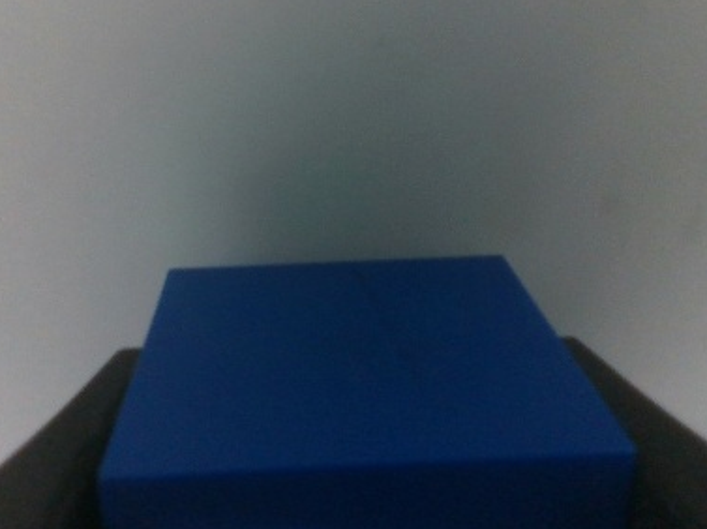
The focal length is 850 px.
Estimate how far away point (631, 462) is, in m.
0.09
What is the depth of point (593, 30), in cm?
13.8
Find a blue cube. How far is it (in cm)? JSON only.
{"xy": [362, 398], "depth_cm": 9.8}
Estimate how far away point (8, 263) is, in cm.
14.3
